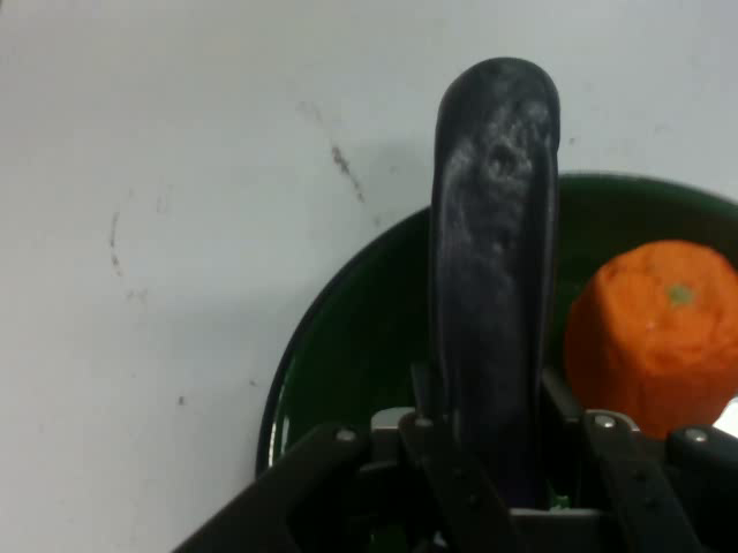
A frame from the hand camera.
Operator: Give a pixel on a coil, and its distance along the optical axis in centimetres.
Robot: This image doesn't seem to have a coil in it.
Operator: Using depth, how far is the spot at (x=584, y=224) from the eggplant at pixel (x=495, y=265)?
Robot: 13.1 centimeters or so.
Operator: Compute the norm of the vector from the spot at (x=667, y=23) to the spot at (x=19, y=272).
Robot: Roughly 34.1 centimeters in a straight line.
